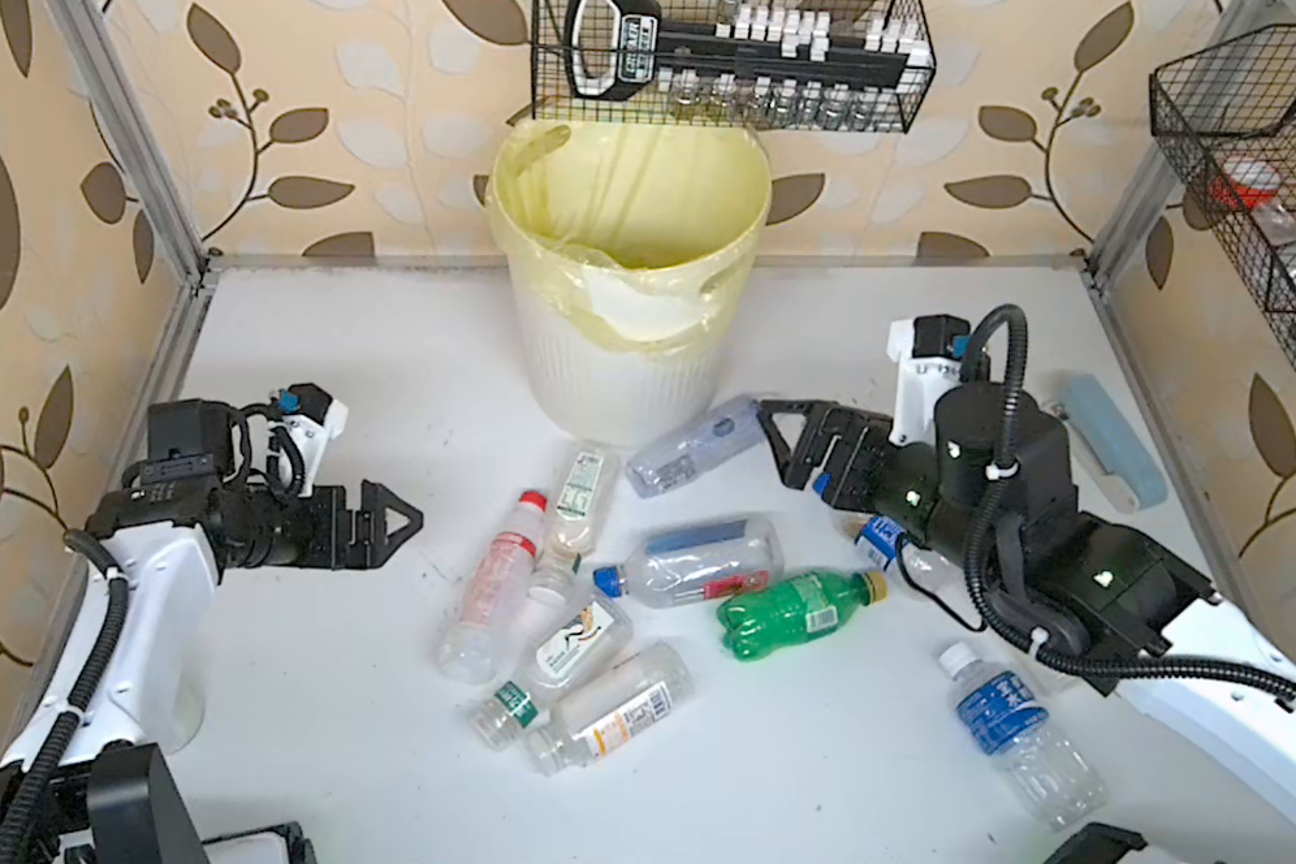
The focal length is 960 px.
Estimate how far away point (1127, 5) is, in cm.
98.3
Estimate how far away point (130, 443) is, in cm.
111.8
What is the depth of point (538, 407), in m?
1.087
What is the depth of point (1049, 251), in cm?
124.9
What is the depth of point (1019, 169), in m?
1.139
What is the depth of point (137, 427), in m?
1.128
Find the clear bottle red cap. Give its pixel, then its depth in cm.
(488, 604), 87.6 cm
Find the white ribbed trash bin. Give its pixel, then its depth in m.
(630, 306), 0.837 m
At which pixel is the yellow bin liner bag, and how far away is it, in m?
(656, 230), 1.059 m
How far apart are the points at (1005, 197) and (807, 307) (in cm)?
27.3
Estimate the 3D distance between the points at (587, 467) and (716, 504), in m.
0.143
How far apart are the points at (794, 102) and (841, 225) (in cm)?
35.9
